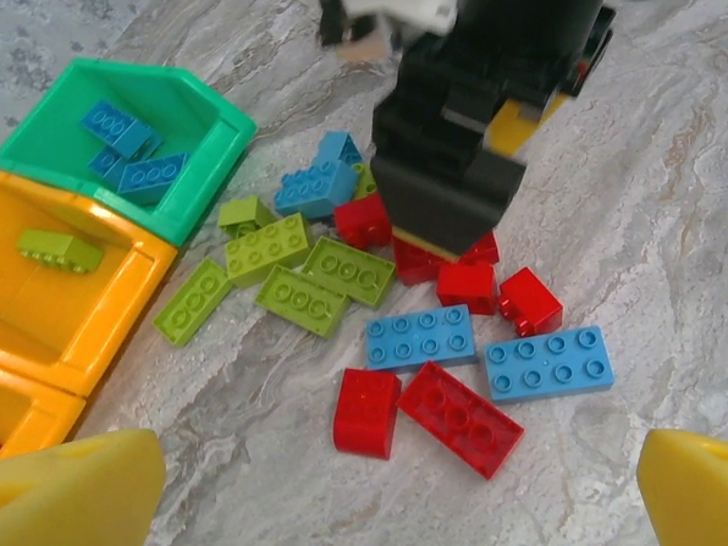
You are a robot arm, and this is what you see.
If a level laser beam moves downward across the image from its top, which of the light blue lego @ (555, 364) or the lime green brick @ (343, 269) does it cross first?
the lime green brick
If the robot clears objects from right to left in the image, which does it pick first, the lime green brick @ (343, 269) or the lime green lego @ (183, 315)?
the lime green brick
